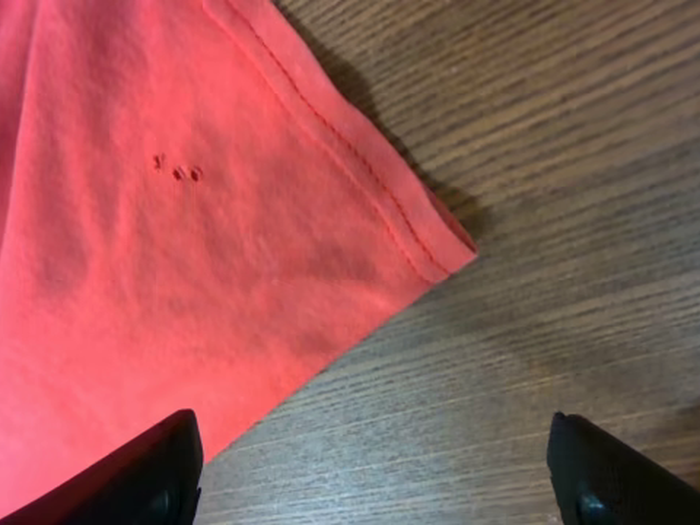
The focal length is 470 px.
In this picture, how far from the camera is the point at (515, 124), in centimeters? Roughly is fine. It's 11 cm away.
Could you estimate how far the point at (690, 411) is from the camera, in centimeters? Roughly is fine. Approximately 12 cm.
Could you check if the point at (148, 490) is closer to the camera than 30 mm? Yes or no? No
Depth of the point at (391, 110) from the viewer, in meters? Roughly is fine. Looks like 0.12 m.
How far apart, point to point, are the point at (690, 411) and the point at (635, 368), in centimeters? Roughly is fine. Somewhere around 2 cm.
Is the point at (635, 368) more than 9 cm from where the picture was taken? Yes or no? Yes
